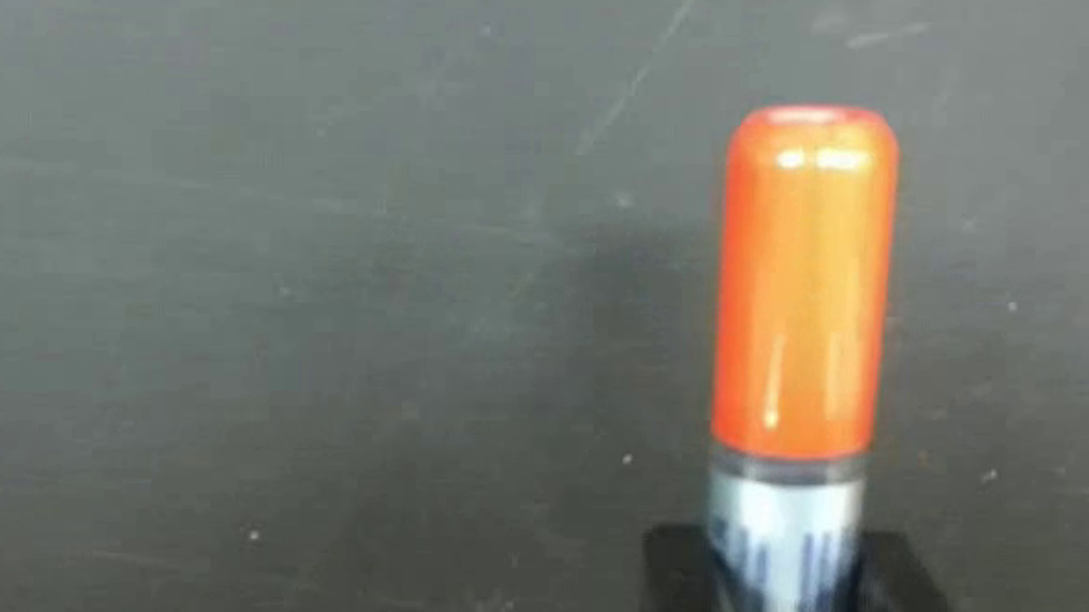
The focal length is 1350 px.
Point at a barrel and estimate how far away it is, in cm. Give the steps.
Pixel: (785, 548)
Edge pixels: (712, 448), (866, 460)
Size in the image = √((866 − 712)² + (460 − 448)²) = 154 px
Real size ≈ 1.8 cm
Distance = focal length × real size / size in the image = 1350 × 1.8 / 154 = 15.8 cm
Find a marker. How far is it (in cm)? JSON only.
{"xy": [802, 408], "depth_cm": 15.0}
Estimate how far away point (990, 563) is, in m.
0.233
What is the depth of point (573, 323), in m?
0.218
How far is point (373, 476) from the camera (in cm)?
22.8
